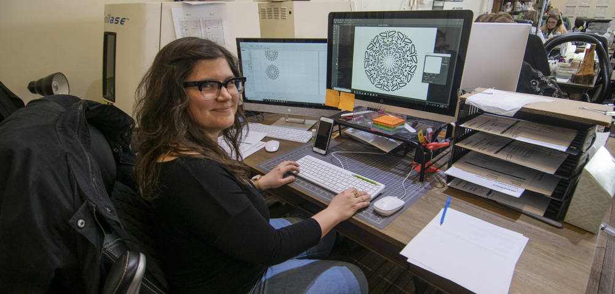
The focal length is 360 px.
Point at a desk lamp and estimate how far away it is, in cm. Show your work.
Pixel: (50, 85)
Edge pixels: (27, 88), (67, 82)
Size in pixels = √((67 - 27)² + (88 - 82)²) = 40 px
Physical size ≈ 13.7 cm
Distance from the camera = focal length × physical size / size in pixels = 360 × 13.7 / 40 = 123.3 cm
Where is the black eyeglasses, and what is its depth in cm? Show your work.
Pixel: (217, 86)
Edge pixels: (184, 87), (243, 85)
Size in pixels = √((243 - 184)² + (87 - 85)²) = 59 px
Physical size ≈ 13.4 cm
Distance from the camera = focal length × physical size / size in pixels = 360 × 13.4 / 59 = 81.8 cm
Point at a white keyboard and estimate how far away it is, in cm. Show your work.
Pixel: (335, 177)
Edge pixels: (297, 163), (382, 191)
Size in pixels = √((382 - 297)² + (191 - 163)²) = 89 px
Physical size ≈ 24.2 cm
Distance from the camera = focal length × physical size / size in pixels = 360 × 24.2 / 89 = 97.9 cm
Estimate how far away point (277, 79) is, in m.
1.357
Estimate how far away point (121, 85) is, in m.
1.433
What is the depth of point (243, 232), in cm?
72.6
